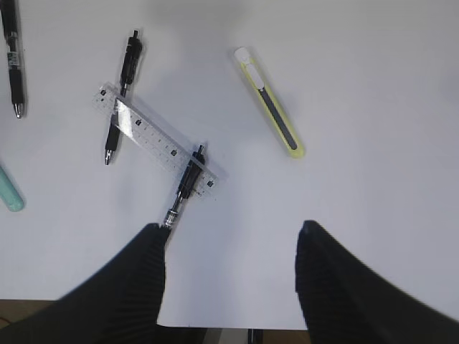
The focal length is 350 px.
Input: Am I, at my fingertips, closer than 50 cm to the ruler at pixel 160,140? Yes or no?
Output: Yes
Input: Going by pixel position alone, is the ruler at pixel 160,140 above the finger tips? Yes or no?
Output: Yes
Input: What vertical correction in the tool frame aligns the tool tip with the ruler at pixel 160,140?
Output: Down 6.2 cm
